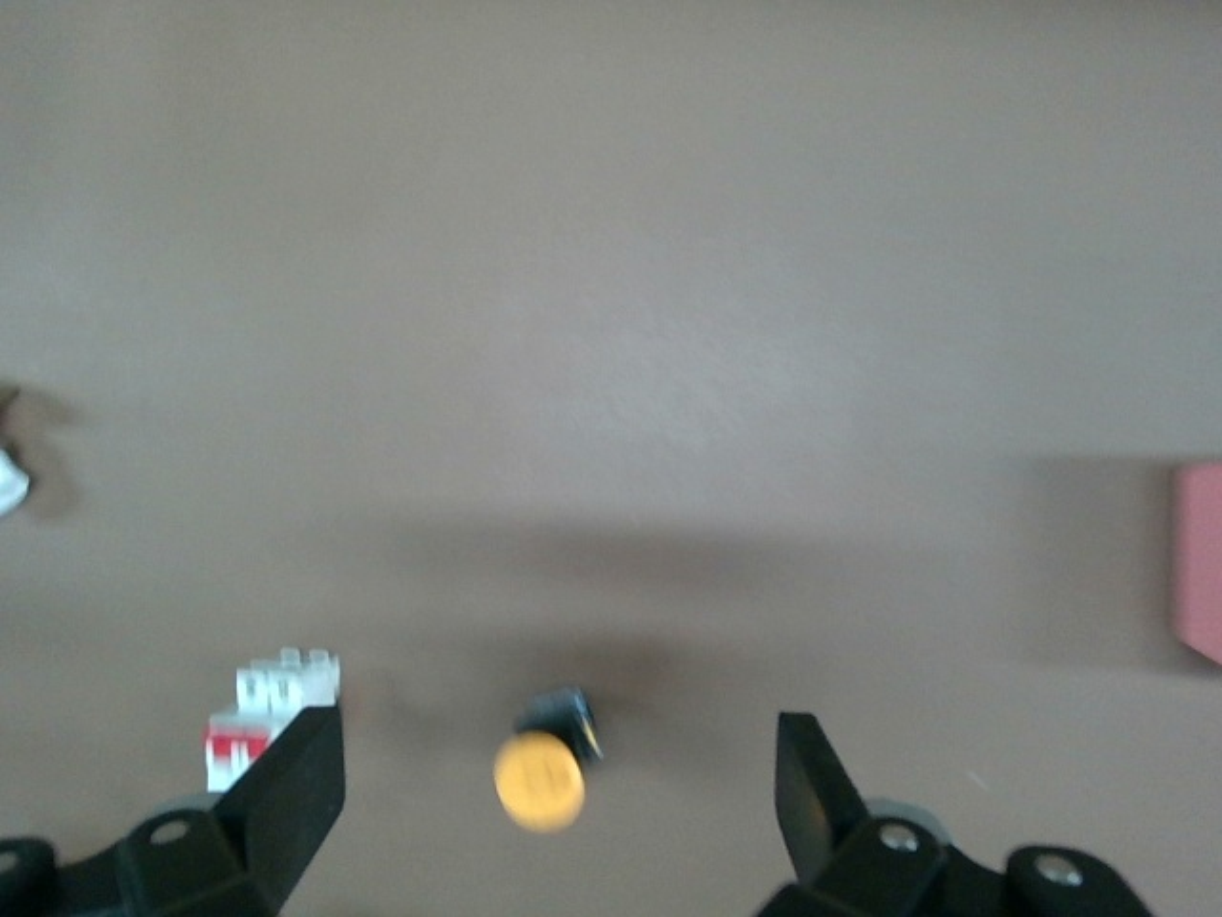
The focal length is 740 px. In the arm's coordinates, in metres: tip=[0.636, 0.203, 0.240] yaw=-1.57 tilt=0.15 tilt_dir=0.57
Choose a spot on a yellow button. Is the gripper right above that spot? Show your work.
Yellow button: pixel (537, 772)
Going straight down, the gripper lands at: (628, 576)
Offset right in the picture ≈ -0.037 m
Offset up in the picture ≈ -0.076 m
Picture right, in the arm's axes = (cos(yaw), sin(yaw)) = (cos(-1.57), sin(-1.57)) = (0.001, -1.000)
Picture up, in the arm's axes = (-sin(yaw), cos(yaw)) = (1.000, 0.001)
Move = offset right × picture right + offset up × picture up = -0.037 × (0.001, -1.000) + (-0.076) × (1.000, 0.001) = (-0.076, 0.037) m
New position = tip + move = (0.636, 0.203) + (-0.076, 0.037) = (0.560, 0.240) m
Distance to move = √((-0.076)² + 0.037²) = 0.085 m
Lined up (within 0.02 m)? 0.085 ≥ 0.02, so no
